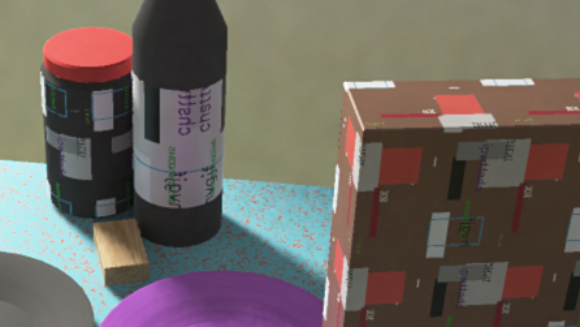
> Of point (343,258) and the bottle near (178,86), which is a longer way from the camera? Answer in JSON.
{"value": "bottle near (178,86)"}
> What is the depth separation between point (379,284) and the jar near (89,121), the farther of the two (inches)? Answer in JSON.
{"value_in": 12.3}
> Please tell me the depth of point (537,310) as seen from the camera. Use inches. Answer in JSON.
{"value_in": 25.4}
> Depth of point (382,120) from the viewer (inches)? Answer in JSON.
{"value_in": 22.6}
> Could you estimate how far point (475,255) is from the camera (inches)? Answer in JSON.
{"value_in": 24.3}
